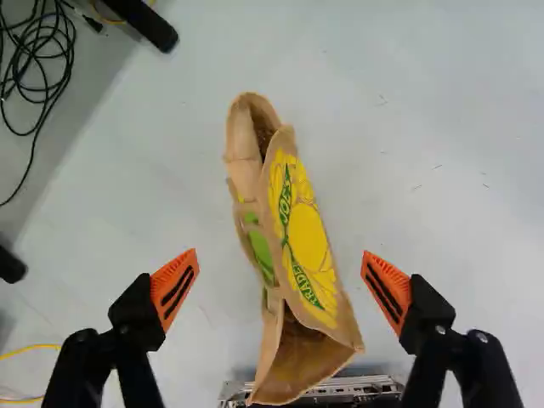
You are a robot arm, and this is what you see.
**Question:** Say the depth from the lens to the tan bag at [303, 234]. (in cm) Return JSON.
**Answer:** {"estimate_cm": 44.7}

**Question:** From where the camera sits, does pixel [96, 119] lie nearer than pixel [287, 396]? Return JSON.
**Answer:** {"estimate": false}

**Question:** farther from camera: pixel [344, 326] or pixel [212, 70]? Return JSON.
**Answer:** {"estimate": "pixel [212, 70]"}

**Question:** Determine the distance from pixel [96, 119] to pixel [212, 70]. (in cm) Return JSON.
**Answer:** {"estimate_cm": 38.0}

